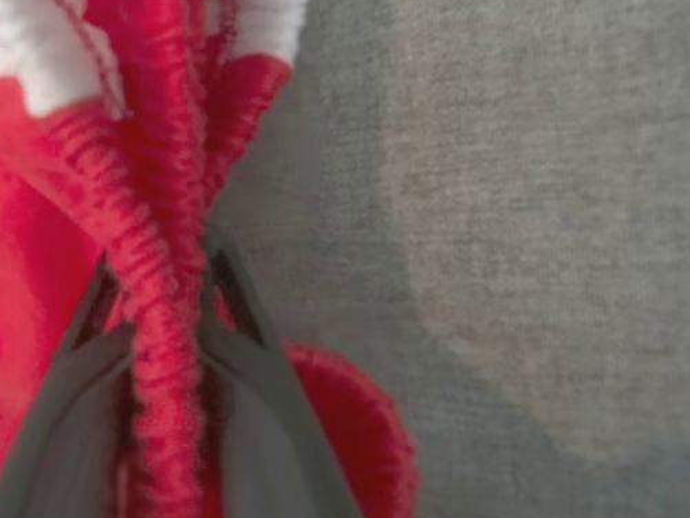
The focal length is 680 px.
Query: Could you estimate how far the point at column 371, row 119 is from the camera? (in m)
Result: 0.104
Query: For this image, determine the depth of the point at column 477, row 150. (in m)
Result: 0.099
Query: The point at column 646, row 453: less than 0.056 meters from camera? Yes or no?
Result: No
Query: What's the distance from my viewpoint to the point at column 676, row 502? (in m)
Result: 0.098
